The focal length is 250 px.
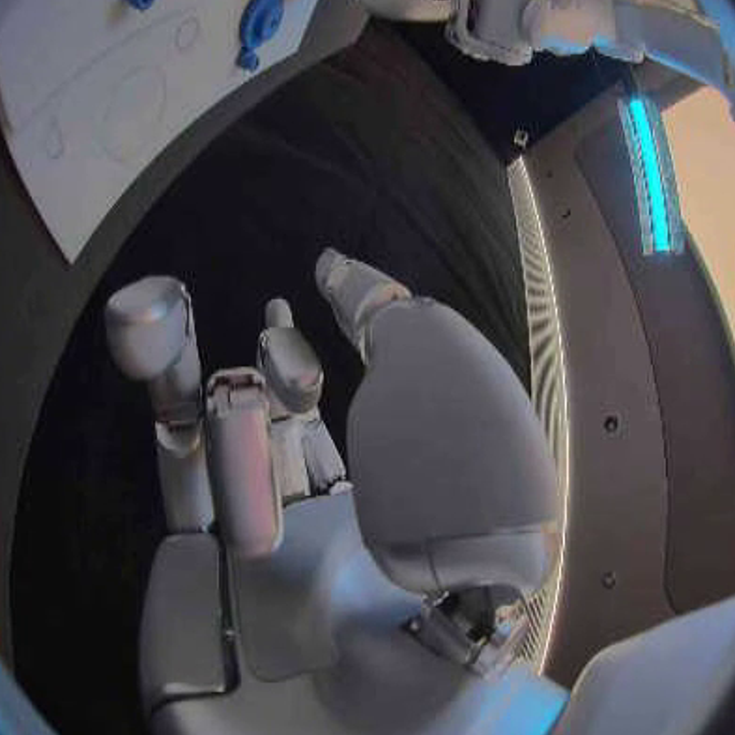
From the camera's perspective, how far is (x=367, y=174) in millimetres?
873

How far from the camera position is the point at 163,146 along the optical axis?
153 mm

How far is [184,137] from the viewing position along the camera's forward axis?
0.579 ft

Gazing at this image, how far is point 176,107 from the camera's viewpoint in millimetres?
136

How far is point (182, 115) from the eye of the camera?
0.150 meters

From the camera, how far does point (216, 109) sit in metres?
0.196
